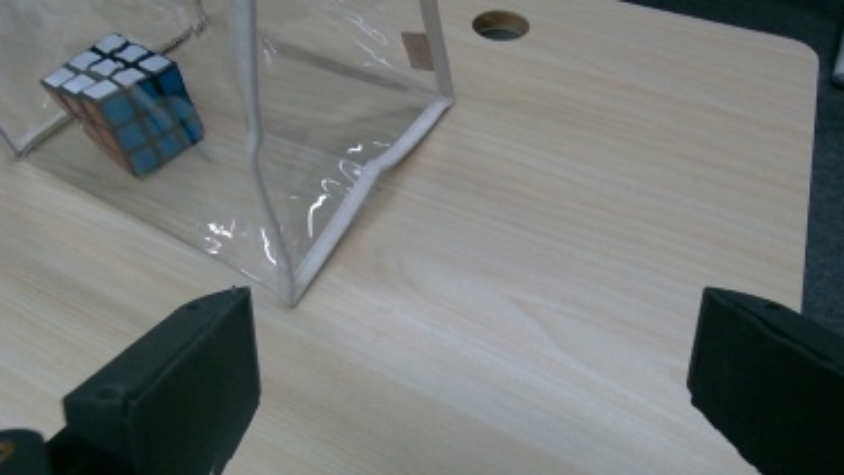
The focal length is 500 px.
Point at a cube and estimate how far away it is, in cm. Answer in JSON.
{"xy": [117, 85], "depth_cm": 29.0}
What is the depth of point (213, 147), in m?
0.343
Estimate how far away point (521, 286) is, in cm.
27.6
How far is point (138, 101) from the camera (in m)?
0.298
